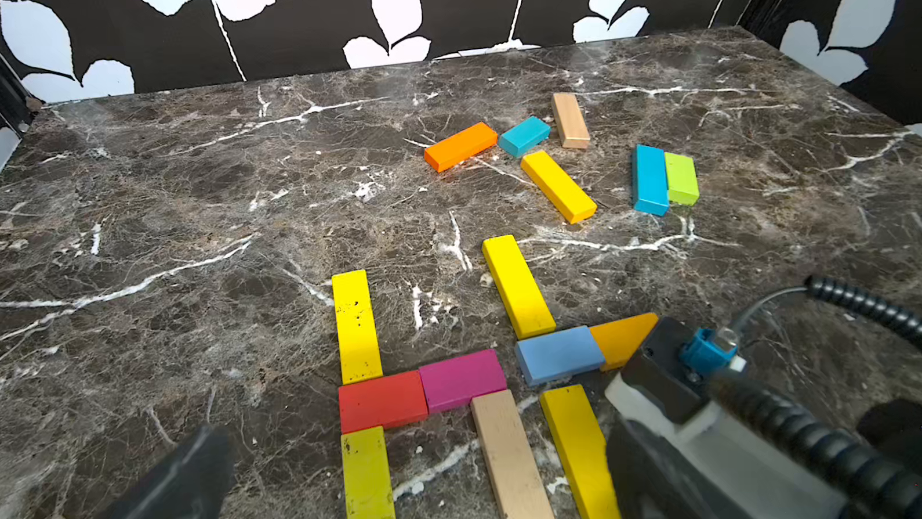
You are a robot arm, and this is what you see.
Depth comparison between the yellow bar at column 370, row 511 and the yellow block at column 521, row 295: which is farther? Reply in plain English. I think the yellow block.
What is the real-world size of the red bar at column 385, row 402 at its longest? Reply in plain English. It's 59 millimeters long.
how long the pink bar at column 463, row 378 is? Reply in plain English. Somewhere around 59 millimeters.
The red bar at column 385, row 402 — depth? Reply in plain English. 273 millimeters or so.
